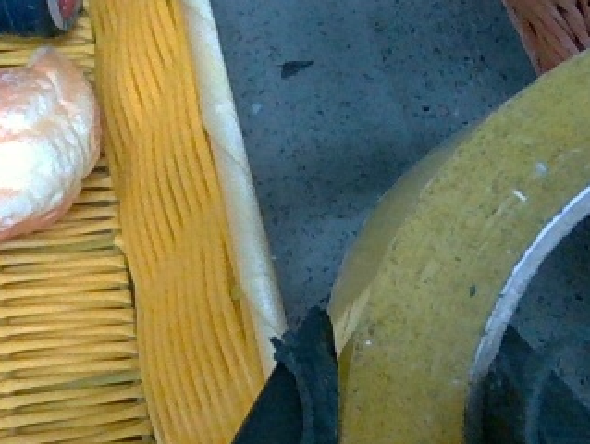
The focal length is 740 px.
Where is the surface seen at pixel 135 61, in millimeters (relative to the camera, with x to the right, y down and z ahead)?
(-48, -48, 224)

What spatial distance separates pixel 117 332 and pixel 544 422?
0.571 ft

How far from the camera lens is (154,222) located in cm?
21.7

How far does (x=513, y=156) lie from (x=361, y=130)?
18.7 centimetres

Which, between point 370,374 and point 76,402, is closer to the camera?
point 370,374

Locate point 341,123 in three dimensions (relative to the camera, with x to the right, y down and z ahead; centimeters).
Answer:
(1.7, -3.6, 26.9)

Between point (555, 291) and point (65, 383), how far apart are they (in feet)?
0.540

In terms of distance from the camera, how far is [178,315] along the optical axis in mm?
205

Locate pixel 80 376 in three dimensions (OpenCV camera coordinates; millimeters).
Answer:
(-64, 46, 226)

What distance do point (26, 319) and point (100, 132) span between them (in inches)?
2.50

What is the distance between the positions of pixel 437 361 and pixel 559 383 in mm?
14

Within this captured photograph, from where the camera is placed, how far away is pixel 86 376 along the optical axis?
226 millimetres

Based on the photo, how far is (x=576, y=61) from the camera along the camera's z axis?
85mm

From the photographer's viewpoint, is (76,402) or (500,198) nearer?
(500,198)

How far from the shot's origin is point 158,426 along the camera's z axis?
0.217m

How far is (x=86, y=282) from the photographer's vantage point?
234 millimetres

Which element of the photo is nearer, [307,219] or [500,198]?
[500,198]

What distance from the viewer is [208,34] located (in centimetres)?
19.8

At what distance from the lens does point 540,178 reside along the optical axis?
84 millimetres

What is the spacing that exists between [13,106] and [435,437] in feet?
0.540

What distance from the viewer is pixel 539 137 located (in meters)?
0.084

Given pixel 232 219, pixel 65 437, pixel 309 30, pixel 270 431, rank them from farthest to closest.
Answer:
pixel 309 30 → pixel 65 437 → pixel 232 219 → pixel 270 431

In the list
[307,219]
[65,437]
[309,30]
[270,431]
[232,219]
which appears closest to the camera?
[270,431]
